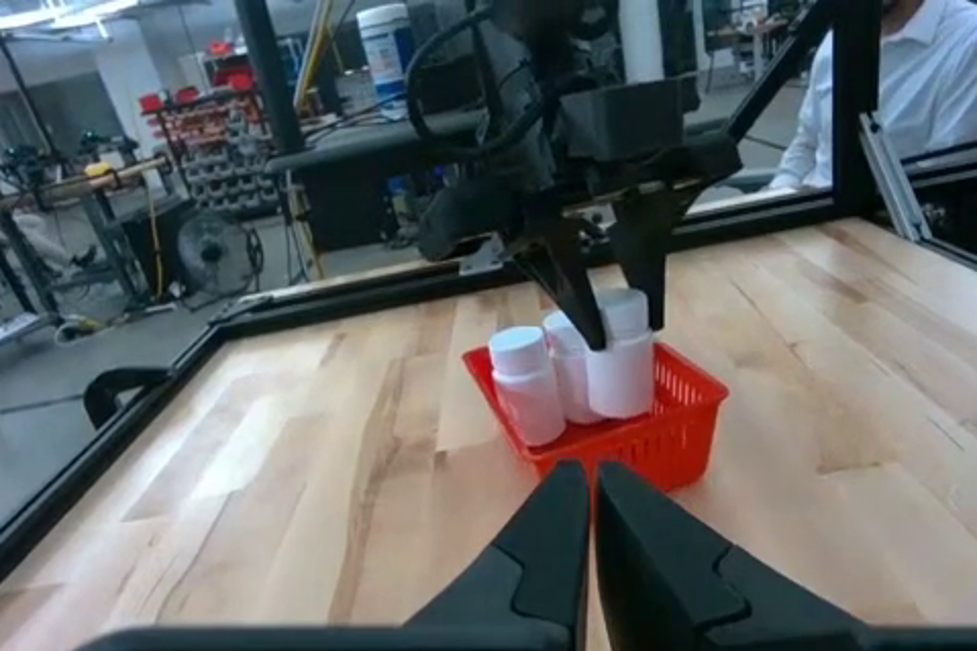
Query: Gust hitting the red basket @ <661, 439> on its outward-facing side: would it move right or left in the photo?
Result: left
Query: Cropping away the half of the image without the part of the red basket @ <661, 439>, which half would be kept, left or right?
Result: right
